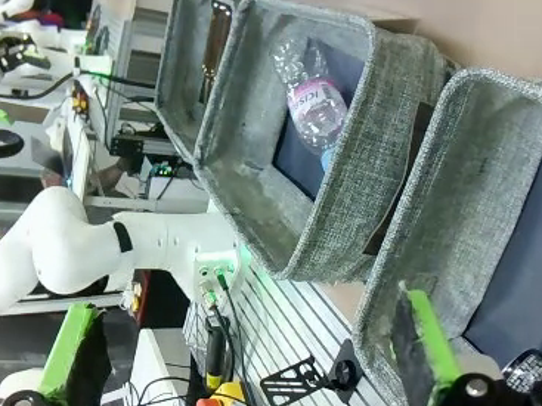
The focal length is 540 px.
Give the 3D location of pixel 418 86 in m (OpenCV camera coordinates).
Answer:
(0.114, -0.088, 0.393)

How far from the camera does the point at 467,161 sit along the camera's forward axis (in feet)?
1.17

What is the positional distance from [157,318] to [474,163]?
7.274 ft

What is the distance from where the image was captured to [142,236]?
979mm

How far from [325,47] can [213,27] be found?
0.24m

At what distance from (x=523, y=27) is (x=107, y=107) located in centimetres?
211.8

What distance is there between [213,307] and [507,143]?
0.78 meters

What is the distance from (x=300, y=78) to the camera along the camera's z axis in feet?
2.00

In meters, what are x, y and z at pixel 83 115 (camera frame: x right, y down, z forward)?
(-0.903, -0.416, 2.455)

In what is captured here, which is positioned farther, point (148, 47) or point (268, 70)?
point (148, 47)

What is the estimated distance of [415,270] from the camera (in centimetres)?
39.0

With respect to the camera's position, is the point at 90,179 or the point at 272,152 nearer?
the point at 272,152

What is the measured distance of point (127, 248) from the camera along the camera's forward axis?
3.133 ft

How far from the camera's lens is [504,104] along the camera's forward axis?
1.098 ft

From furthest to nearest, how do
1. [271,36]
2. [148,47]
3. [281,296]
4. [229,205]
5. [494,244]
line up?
[148,47] > [281,296] > [271,36] > [229,205] > [494,244]

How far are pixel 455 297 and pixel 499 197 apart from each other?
3.35 inches

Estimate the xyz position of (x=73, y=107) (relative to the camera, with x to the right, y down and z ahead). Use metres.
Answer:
(-1.011, -0.486, 2.586)

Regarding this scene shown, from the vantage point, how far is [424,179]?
0.34 m

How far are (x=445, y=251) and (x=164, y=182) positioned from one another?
222.1 centimetres

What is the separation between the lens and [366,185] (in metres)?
0.40

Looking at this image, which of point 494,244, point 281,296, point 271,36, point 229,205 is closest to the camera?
point 494,244

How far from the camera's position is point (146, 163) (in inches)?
98.59

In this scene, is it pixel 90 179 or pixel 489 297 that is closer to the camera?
pixel 489 297
